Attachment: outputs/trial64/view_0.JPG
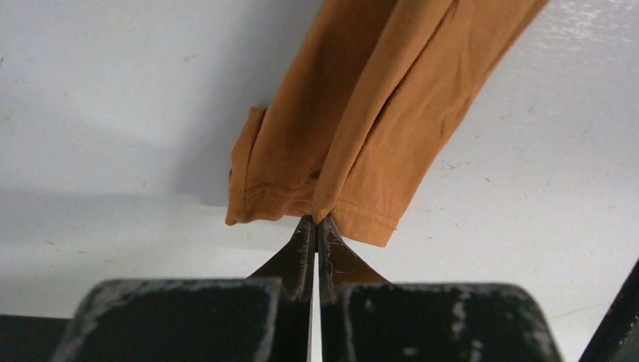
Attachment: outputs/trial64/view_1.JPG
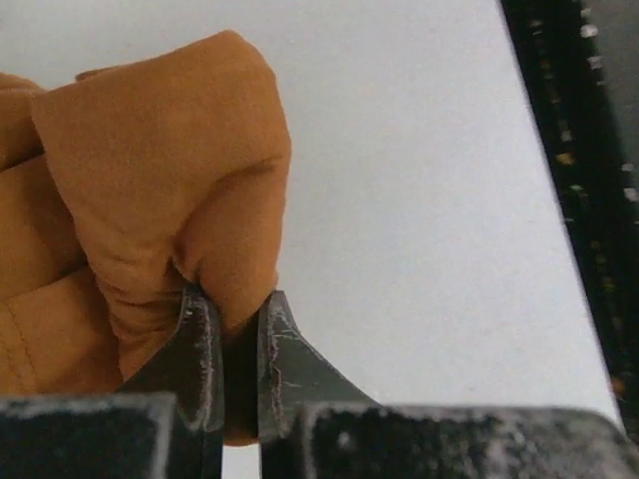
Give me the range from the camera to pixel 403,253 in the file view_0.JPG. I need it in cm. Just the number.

22.2

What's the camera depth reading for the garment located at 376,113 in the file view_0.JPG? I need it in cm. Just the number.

14.5

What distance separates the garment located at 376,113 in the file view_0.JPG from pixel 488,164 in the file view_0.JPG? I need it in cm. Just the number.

10.3

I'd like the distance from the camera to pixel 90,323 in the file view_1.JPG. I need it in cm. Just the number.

11.6

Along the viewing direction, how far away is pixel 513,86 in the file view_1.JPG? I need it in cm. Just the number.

21.1

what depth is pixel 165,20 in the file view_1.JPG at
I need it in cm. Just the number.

16.1

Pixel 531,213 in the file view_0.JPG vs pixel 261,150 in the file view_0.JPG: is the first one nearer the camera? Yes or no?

No

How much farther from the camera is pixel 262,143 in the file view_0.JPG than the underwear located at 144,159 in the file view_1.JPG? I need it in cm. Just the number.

5.1

